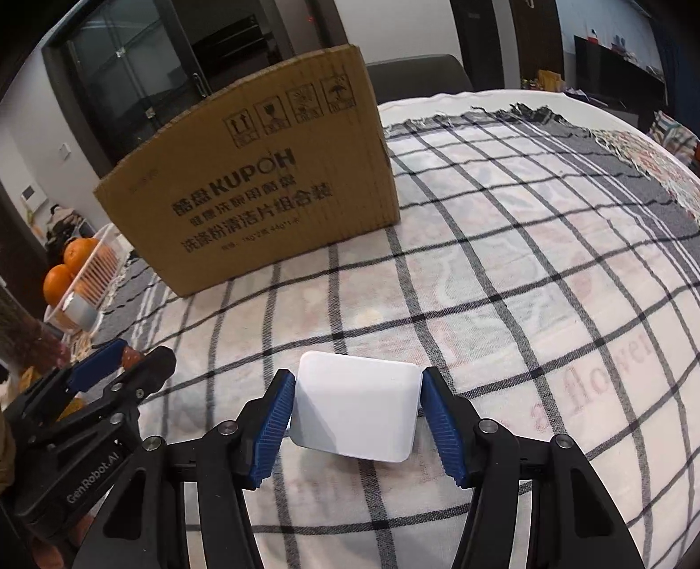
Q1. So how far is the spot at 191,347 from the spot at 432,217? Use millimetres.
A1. 235 millimetres

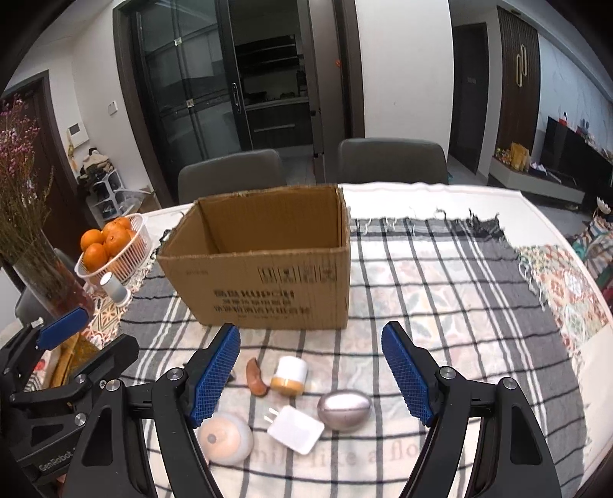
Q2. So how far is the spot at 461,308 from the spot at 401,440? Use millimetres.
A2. 225 millimetres

